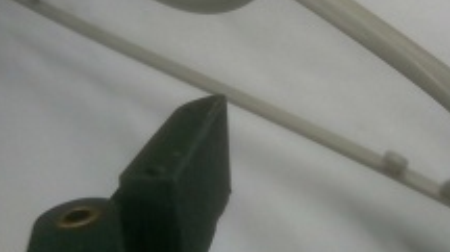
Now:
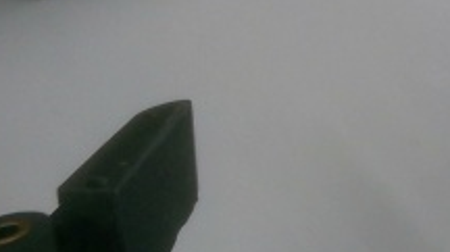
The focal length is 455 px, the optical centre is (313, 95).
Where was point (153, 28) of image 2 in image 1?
out of view
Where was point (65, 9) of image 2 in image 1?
out of view
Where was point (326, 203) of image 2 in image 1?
[269, 179]
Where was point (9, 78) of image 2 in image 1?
out of view
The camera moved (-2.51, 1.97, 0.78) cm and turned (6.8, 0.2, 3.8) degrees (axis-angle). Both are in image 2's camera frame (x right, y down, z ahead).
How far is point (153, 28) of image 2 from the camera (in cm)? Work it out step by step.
In image 1: out of view, so can't triangulate
Depth by eye: about 30.7 cm
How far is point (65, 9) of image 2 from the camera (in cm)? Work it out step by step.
In image 1: out of view, so can't triangulate
Depth by eye: about 32.7 cm
